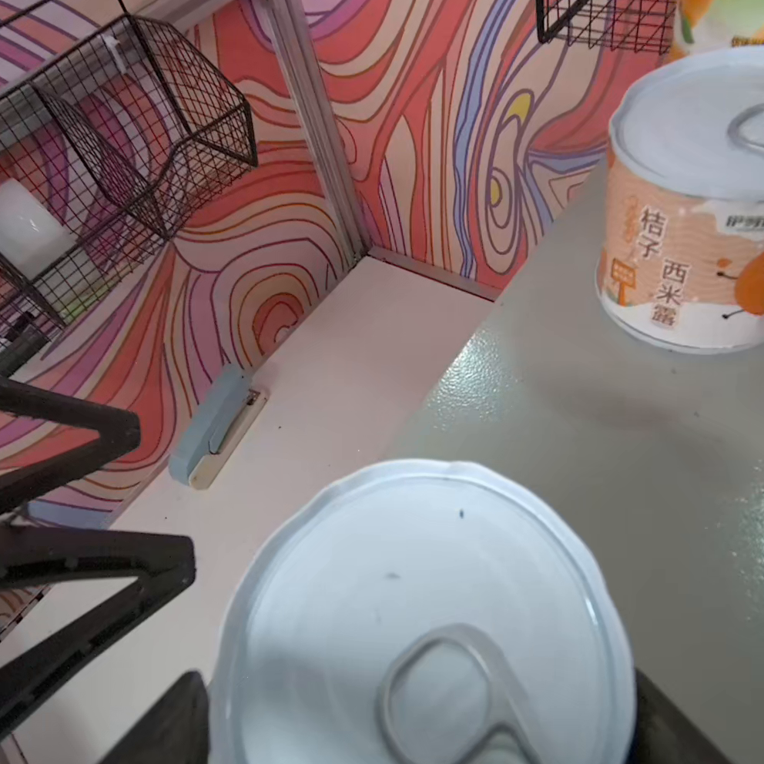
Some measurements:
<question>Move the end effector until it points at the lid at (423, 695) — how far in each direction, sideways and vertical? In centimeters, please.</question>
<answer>right: 0.5cm, up: 1.1cm</answer>
